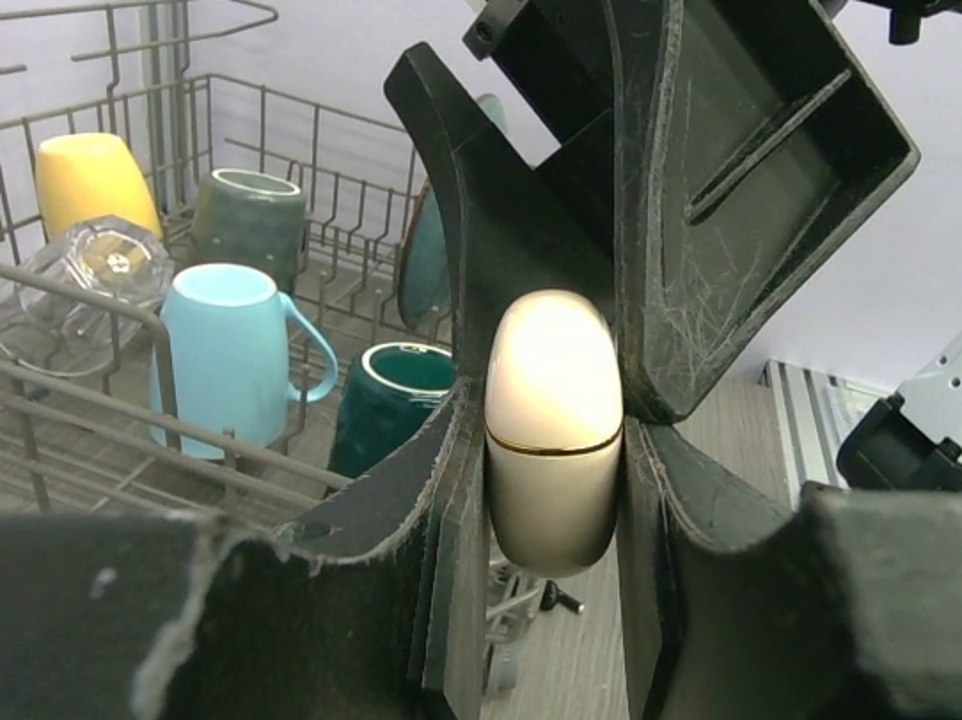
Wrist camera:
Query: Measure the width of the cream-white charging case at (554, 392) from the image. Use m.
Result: ~0.021 m
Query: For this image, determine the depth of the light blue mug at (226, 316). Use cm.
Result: ~40.4 cm
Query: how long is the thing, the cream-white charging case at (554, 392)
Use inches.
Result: ~1.9 in
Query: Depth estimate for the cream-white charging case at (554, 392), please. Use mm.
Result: ~105 mm
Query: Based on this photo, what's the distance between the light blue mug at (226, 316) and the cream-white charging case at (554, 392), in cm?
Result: ~35.9 cm
